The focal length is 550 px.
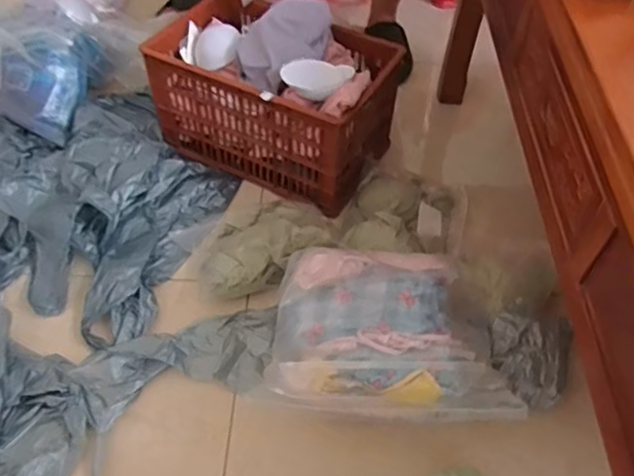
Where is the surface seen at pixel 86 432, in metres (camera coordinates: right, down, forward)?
(-0.365, 0.312, 0.851)

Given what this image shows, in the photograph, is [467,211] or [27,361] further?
[467,211]

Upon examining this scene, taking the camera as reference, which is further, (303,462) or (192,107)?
(192,107)

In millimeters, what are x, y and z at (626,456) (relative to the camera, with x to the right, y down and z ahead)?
(315, 222, 518)

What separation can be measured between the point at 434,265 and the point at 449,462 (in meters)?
0.33

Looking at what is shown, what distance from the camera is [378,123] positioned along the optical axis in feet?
4.11

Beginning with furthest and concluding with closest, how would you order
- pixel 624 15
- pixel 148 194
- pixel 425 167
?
pixel 425 167 → pixel 148 194 → pixel 624 15

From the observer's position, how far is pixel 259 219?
1135mm

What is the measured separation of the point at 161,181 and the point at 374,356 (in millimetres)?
620

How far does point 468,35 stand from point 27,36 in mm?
977

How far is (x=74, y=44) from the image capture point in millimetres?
1279

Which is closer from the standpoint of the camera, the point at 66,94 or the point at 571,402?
the point at 571,402

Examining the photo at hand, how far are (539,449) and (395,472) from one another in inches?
9.70

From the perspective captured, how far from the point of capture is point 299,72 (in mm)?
1093

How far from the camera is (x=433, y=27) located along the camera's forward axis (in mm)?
1890

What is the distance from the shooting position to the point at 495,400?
80.7 centimetres

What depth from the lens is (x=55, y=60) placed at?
4.155 feet

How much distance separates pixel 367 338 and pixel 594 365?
328 mm

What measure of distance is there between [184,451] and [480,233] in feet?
2.36

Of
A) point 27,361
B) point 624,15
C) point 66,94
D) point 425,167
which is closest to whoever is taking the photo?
point 624,15

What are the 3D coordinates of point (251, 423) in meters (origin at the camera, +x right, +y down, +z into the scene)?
(-0.109, 0.311, 0.884)

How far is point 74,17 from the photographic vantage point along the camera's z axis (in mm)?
1381

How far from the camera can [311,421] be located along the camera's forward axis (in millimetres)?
875
